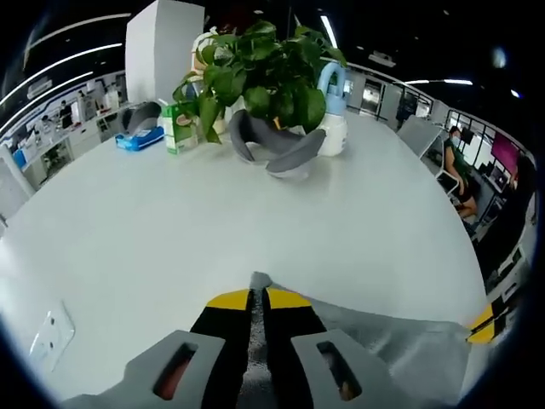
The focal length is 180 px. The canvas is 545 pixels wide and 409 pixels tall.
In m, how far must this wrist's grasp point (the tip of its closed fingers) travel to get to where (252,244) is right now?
0.063

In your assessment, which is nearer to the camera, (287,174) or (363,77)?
(287,174)

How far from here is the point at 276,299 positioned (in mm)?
86

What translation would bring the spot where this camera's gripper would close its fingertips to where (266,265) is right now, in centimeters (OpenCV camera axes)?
(0.4, 0.5, 4.3)

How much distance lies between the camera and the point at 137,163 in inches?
12.40

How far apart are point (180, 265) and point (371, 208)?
26.9cm

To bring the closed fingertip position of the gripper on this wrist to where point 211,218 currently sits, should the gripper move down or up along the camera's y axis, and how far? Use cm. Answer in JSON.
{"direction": "up", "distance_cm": 3.7}

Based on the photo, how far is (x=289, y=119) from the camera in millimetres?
289

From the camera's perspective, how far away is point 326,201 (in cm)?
25.0

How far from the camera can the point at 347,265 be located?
0.554 feet

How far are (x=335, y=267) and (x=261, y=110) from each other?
253 mm

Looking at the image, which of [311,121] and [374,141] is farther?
[374,141]

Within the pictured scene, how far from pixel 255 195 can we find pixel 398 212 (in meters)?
0.241

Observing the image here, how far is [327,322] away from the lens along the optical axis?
0.117 metres

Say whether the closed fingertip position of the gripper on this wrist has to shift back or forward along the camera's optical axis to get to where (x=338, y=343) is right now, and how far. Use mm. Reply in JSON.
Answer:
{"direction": "back", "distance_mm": 76}

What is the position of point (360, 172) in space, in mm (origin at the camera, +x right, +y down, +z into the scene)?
(200, -72, 334)

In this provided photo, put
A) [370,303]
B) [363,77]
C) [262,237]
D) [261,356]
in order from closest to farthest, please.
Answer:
[261,356], [370,303], [262,237], [363,77]

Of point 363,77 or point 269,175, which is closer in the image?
point 269,175

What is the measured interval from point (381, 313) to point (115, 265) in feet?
0.921

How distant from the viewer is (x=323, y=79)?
0.259 m

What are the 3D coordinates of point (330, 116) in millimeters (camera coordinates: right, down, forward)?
(131, -179, 307)

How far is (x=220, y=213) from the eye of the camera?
217 millimetres

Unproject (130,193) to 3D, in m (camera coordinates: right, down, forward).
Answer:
(-0.217, -0.021, 0.234)

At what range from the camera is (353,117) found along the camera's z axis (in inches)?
37.54

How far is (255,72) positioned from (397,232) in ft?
1.112

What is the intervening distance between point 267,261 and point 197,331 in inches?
4.51

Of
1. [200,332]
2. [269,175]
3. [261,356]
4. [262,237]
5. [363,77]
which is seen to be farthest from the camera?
[363,77]
